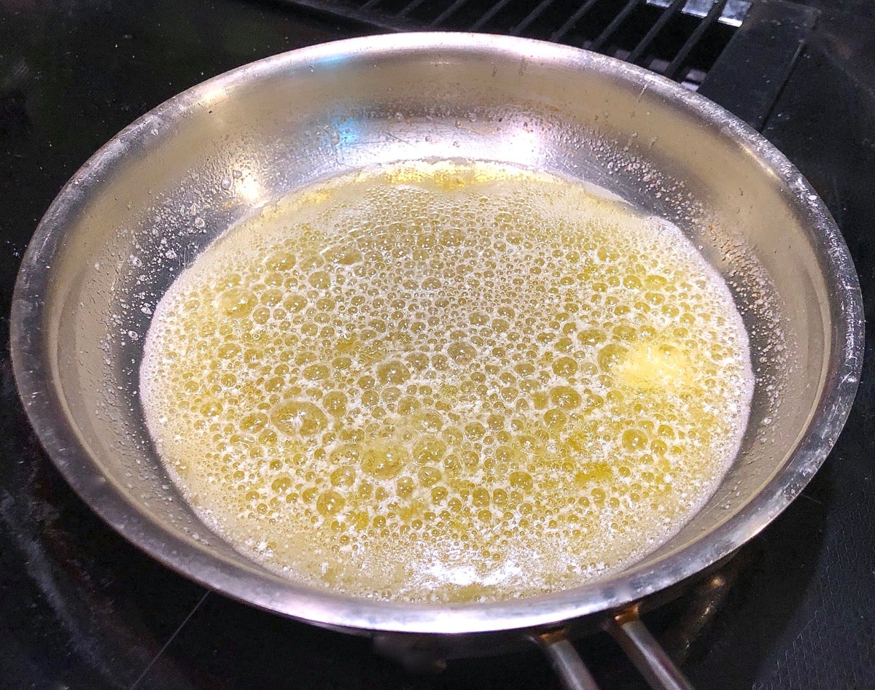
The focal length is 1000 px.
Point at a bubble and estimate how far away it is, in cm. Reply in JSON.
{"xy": [298, 418], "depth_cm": 26.7}
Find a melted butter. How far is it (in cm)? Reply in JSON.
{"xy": [447, 382], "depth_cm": 27.4}
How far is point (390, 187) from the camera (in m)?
0.335
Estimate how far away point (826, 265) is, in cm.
25.8
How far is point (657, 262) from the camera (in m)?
0.306
